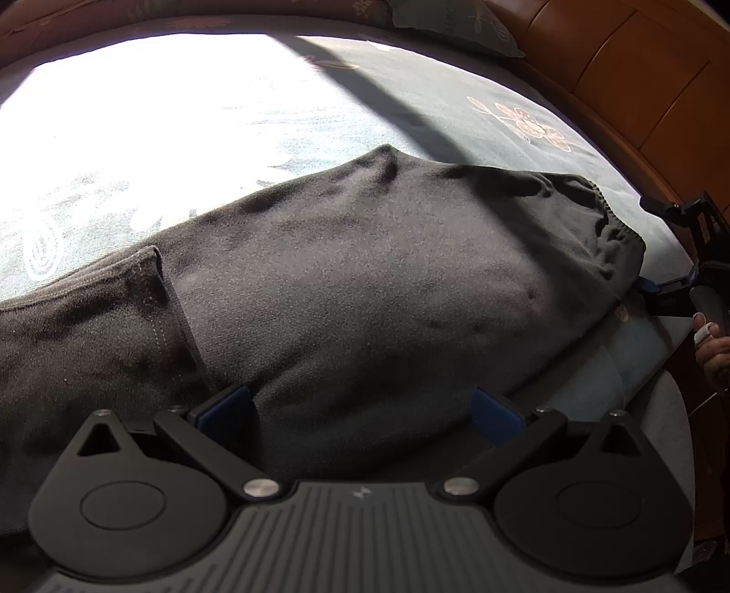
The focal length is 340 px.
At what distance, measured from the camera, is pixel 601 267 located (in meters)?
0.294

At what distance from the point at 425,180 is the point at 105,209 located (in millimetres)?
247

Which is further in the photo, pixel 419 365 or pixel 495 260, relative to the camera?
pixel 495 260

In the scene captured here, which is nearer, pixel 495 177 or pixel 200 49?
pixel 495 177

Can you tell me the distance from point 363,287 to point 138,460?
0.479ft

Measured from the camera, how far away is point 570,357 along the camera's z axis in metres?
0.223

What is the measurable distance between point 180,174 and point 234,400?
0.612ft

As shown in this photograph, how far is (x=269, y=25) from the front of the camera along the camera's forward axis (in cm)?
50.3

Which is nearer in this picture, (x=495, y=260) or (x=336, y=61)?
(x=495, y=260)

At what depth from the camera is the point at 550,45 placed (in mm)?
650

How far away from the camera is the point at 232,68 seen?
34.0 centimetres

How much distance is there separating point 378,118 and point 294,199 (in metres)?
0.196

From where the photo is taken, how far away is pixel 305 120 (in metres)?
0.296

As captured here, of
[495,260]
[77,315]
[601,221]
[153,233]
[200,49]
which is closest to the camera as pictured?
[77,315]

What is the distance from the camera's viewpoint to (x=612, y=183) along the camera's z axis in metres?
0.486

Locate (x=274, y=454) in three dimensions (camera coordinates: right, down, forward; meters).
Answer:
(-0.037, 0.061, 0.134)

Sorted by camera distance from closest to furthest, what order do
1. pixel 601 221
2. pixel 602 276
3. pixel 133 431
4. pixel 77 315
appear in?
pixel 133 431, pixel 77 315, pixel 602 276, pixel 601 221

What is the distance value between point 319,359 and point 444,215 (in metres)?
0.156

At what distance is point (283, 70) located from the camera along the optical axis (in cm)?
36.1

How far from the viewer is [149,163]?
0.705 ft

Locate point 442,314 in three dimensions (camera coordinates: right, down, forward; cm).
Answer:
(4.8, 0.3, 19.8)

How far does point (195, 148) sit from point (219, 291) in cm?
15.7

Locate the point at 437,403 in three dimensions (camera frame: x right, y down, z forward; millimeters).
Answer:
(40, 48, 169)
